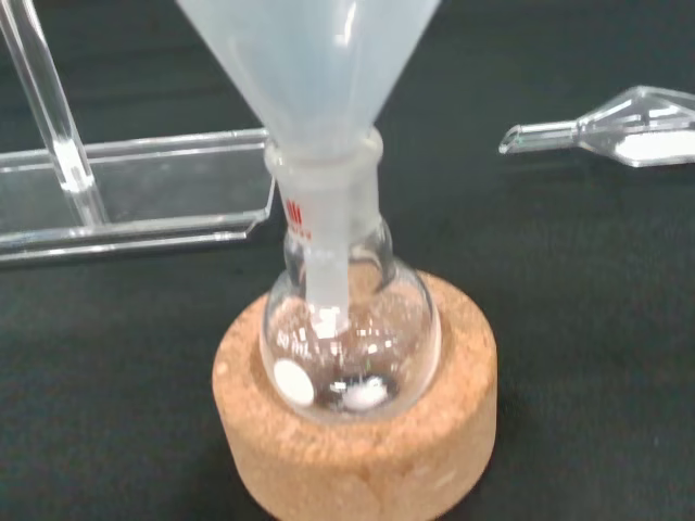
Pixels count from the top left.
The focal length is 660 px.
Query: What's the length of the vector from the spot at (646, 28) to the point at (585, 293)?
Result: Straight line: 30.9 centimetres.
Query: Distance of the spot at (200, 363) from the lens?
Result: I'd say 23.2 centimetres.
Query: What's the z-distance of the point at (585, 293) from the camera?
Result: It's about 24.0 centimetres away.
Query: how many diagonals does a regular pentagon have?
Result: a pentagon has five diagonals.
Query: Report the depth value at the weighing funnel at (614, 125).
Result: 30.8 centimetres or so.
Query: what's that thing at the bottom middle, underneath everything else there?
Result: it's a tan cork ring used as a stand.
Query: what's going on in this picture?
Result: a round glass flask with a cloudy plastic funnel in its neck sits on a cork ring on a dark surface, with other clear pieces lying to the left and right.
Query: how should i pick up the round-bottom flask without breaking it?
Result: grip it gently around the neck and lift it straight up, since it's glass and could crack if squeezed or knocked.
